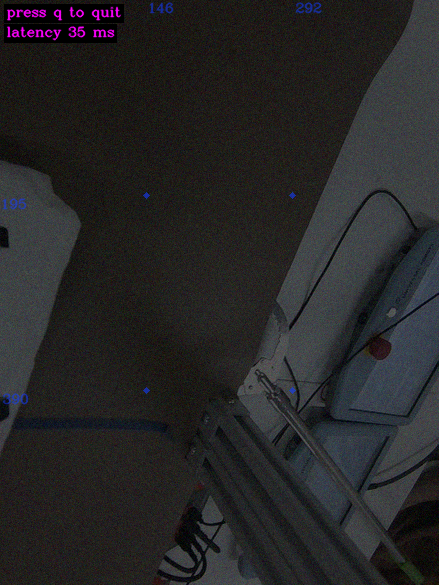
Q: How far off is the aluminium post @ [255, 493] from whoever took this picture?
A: Approximately 30.1 cm.
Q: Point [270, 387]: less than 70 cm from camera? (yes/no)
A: Yes.
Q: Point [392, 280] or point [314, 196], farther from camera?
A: point [392, 280]
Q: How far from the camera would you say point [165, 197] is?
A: Approximately 27.8 cm.
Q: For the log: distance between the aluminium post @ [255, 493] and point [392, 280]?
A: Around 36.7 cm, point to point.
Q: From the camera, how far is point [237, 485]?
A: Roughly 31.9 cm from the viewpoint.
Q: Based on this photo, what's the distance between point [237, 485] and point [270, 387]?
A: ~21.0 cm
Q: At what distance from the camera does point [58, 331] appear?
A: It's about 28.0 cm away.
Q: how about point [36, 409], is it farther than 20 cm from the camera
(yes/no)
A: Yes.
